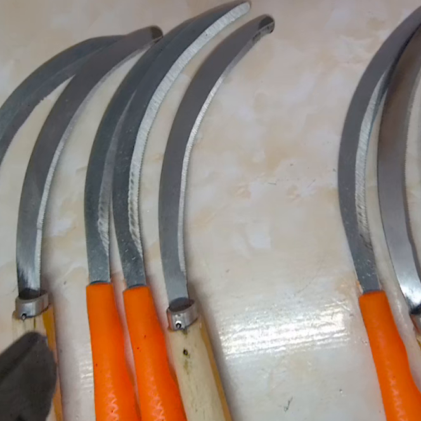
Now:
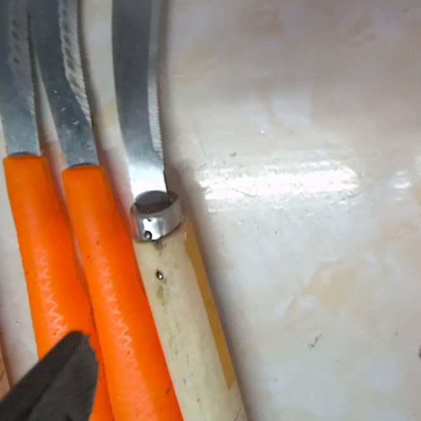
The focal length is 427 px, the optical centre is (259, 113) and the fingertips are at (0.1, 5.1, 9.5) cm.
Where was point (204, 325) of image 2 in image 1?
[213, 389]
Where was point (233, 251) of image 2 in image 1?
[230, 339]
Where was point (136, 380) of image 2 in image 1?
out of view
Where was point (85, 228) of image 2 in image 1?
[136, 328]
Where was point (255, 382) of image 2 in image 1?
out of view
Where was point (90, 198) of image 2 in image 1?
[140, 306]
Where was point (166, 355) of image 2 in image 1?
[188, 416]
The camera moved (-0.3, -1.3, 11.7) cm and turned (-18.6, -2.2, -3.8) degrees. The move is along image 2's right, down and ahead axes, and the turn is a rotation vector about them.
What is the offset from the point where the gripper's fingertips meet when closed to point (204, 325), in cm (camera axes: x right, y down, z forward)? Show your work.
In image 1: (213, 389)
Lens distortion: small, but non-square pixels can throw off triangulation
Depth by eye ≈ 15.3 cm
Right of the camera ≈ -2.0 cm
Down from the camera ≈ 7.1 cm
From the fingertips = (right, down, depth) - fingertips = (-2.0, 7.1, 15.3) - (0.1, 5.1, 9.5) = (-2.1, 2.0, 5.8) cm
Would the fingertips close on that exact spot? no
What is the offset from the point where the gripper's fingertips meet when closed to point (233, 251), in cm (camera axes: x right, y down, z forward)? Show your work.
In image 1: (230, 339)
Lens distortion: small, but non-square pixels can throw off triangulation
Depth by eye ≈ 16.1 cm
Right of the camera ≈ -1.0 cm
Down from the camera ≈ 4.9 cm
From the fingertips = (right, down, depth) - fingertips = (-1.0, 4.9, 16.1) - (0.1, 5.1, 9.5) = (-1.1, -0.2, 6.6) cm
Would the fingertips close on that exact spot? no
